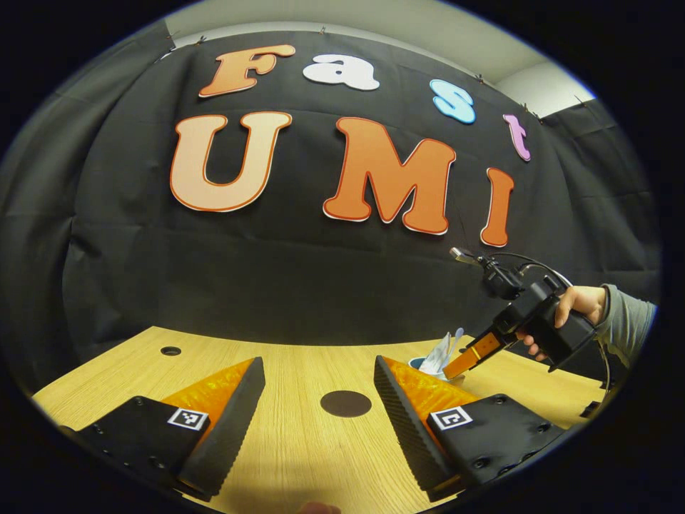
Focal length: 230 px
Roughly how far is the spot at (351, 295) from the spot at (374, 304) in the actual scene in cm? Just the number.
7.7
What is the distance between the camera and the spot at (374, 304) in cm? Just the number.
62.3
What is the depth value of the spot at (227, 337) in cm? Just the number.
55.2
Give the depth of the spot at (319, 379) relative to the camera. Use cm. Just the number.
45.3
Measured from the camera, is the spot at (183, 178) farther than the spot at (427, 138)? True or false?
False.
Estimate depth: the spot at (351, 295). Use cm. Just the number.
60.3
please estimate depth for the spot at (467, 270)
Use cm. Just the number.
66.0
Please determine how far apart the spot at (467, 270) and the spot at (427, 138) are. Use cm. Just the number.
48.0
